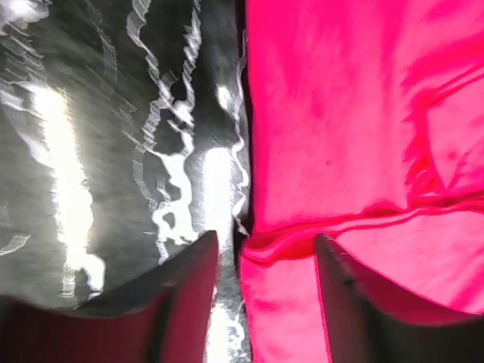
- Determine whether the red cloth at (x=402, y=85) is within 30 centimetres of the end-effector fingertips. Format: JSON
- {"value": true}
